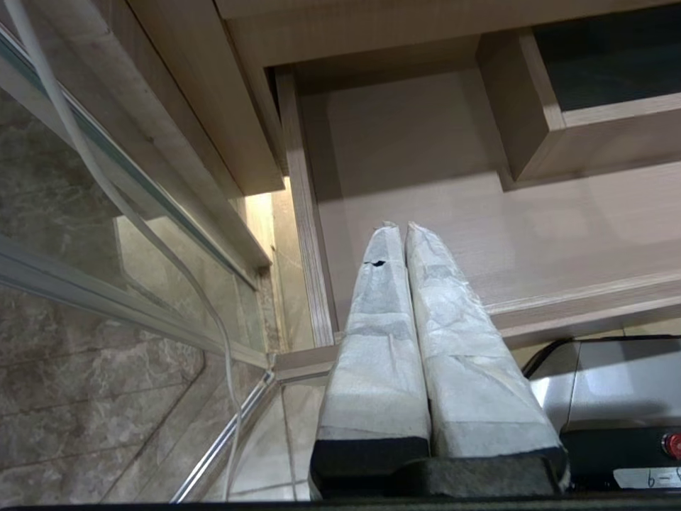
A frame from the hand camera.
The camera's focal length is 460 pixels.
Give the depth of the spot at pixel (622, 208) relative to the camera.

51.6 cm

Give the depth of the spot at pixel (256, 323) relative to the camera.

66.5 cm

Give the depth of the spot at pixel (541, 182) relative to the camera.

52.7 cm

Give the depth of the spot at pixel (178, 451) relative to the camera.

60.5 cm

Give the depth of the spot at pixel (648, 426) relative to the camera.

46.1 cm

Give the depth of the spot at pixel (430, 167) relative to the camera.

53.5 cm

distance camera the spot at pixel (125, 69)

28.6 cm

